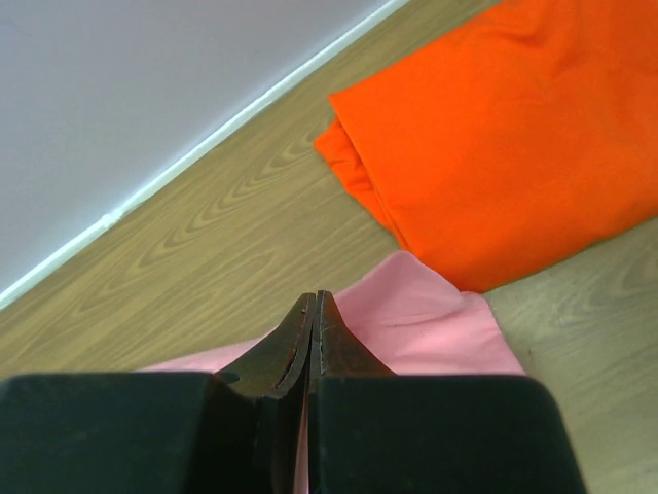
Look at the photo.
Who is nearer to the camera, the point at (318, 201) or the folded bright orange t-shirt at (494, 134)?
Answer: Should be the folded bright orange t-shirt at (494, 134).
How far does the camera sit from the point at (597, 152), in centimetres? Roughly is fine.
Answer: 25 centimetres from the camera.
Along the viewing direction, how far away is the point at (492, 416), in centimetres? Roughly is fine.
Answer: It's 3 centimetres away.
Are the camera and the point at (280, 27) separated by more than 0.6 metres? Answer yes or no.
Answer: No
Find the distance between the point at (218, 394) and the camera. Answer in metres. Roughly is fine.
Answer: Maybe 0.04 metres.
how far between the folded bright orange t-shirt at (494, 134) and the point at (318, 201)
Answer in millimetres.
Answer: 150 millimetres
